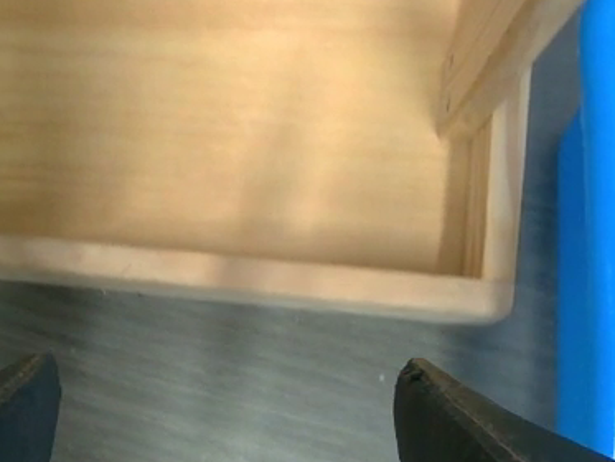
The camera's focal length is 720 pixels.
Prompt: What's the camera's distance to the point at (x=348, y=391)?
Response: Around 0.370 m

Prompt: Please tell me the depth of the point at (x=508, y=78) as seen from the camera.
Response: Around 0.297 m

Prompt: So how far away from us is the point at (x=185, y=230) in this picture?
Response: Around 0.380 m

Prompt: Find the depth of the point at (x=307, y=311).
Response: Around 0.378 m

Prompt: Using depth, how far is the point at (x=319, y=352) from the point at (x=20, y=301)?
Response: Around 0.165 m

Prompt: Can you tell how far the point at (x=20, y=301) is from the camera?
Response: Around 0.377 m

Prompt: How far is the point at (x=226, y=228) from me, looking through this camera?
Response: Around 0.381 m

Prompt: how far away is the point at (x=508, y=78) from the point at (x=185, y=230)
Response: Around 0.177 m

